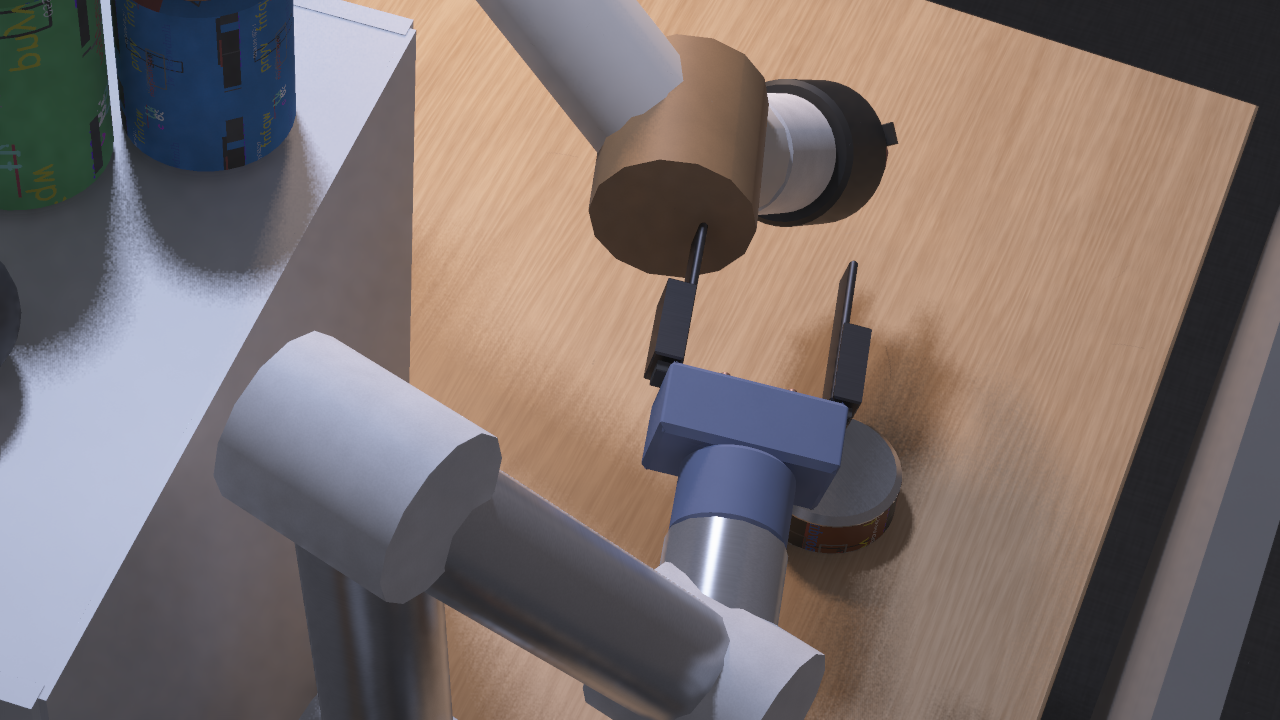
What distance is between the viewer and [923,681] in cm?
153.9

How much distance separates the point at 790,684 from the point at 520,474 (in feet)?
1.36

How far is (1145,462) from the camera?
285.9 cm

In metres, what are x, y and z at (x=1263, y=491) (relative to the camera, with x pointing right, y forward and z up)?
(0.211, 0.917, -0.044)

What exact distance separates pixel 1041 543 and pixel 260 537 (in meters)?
0.53

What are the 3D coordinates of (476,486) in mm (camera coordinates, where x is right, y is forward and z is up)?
(-65, 1084, -51)

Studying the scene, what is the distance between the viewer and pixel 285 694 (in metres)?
1.43

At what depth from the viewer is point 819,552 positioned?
1587 mm

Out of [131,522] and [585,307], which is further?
[585,307]

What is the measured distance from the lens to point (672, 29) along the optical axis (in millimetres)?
1878

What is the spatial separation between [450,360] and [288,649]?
0.31 m

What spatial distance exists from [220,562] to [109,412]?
120 millimetres

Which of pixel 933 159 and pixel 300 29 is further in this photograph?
pixel 933 159

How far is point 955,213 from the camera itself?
1783 mm

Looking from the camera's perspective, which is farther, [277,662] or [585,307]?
[585,307]

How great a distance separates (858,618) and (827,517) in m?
0.06

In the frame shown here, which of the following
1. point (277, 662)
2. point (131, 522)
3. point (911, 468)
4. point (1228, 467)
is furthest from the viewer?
point (911, 468)

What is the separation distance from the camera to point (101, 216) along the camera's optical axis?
1.21 meters

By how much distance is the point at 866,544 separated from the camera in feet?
5.22

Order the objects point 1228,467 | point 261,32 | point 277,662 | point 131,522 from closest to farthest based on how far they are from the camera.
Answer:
point 1228,467 < point 131,522 < point 261,32 < point 277,662

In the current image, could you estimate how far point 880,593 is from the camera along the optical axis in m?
1.58

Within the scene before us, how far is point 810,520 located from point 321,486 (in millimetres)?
567

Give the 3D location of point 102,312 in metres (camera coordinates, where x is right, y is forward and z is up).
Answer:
(-0.233, 1.178, 0.021)
